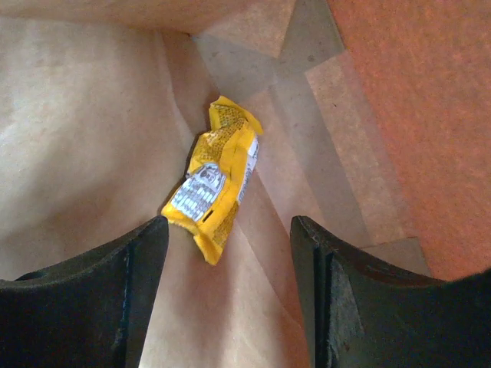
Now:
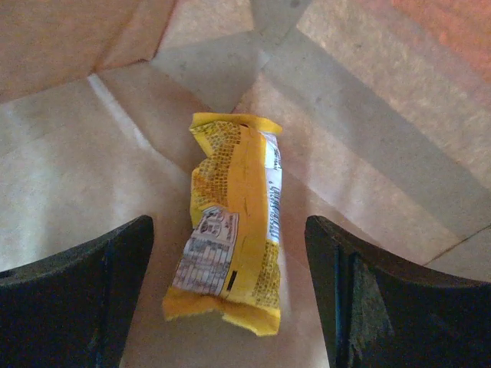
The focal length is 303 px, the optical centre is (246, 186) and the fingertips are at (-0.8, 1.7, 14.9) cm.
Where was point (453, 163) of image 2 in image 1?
[354, 202]
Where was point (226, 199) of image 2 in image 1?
[219, 163]
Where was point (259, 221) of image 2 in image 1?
[236, 186]
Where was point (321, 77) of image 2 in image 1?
[304, 111]
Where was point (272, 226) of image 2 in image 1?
[241, 193]
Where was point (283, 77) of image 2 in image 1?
[281, 98]
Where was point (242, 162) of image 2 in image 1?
[235, 143]
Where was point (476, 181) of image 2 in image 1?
[361, 218]
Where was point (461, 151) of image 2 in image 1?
[361, 196]
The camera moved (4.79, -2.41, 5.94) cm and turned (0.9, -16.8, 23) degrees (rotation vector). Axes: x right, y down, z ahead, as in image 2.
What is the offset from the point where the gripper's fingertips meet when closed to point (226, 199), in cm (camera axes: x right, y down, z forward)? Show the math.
Match in image 1: (219, 163)
Lens distortion: small
With the camera's turn undone = (219, 163) rotated by (-0.9, 16.8, -23) degrees = (300, 162)
Shift in x = 300 − 226 = 74 px
Pixels from centre = 300 − 246 = 54 px
Depth = (focal length × move right − pixels from centre × move ahead) / shift = (303 × 4.79 − 54 × 5.94) / 74 = (1451.37 − 320.76) / 74 = 1130.61 / 74 = 15.3 cm
Right of the camera = (x − centre x) × depth / focal length = (226 − 246) × 15.3 / 303 = -1.0 cm
Down from the camera = (y − centre y) × depth / focal length = (199 − 186) × 15.3 / 303 = 0.7 cm
Offset = (right, down, depth) − fingertips = (-1.0, 0.7, 15.3) − (-0.8, 1.7, 14.9) = (-0.2, -1.0, 0.4) cm
Between the fingers? maybe
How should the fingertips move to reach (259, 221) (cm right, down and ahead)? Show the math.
Match in image 1: (236, 186)
Lens distortion: small
With the camera's turn undone = (236, 186) rotated by (-0.9, 16.8, -23) degrees = (326, 177)
Shift in x = 326 − 259 = 67 px
Pixels from centre = 326 − 246 = 80 px
Depth = (focal length × move right − pixels from centre × move ahead) / shift = (303 × 4.79 − 80 × 5.94) / 67 = (1451.37 − 475.2) / 67 = 976.17 / 67 = 14.6 cm
Right of the camera = (x − centre x) × depth / focal length = (259 − 246) × 14.6 / 303 = 0.6 cm
Down from the camera = (y − centre y) × depth / focal length = (221 − 186) × 14.6 / 303 = 1.7 cm
Offset = (right, down, depth) − fingertips = (0.6, 1.7, 14.6) − (-0.8, 1.7, 14.9) = (1.4, 0.0, -0.3) cm
Between the fingers? yes
